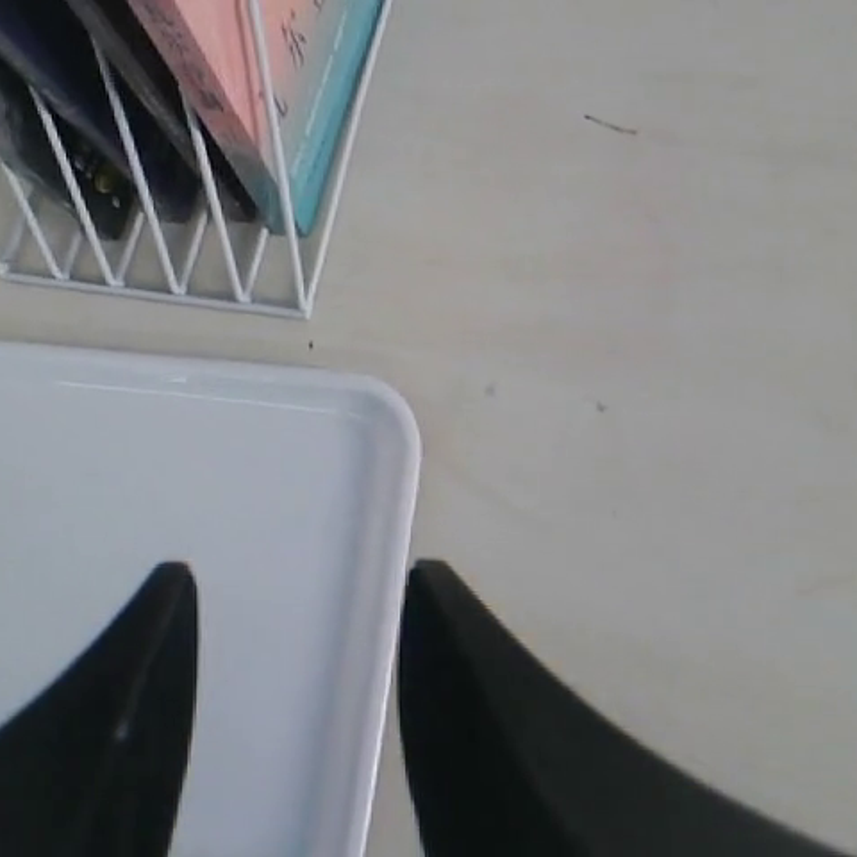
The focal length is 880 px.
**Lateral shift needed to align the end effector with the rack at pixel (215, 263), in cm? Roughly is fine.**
left 4 cm

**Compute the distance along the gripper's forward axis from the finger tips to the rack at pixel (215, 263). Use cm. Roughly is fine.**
29 cm

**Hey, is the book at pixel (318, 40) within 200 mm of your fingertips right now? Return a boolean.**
false

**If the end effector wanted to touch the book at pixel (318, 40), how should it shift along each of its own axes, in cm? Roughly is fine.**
right 1 cm, up 8 cm, forward 26 cm

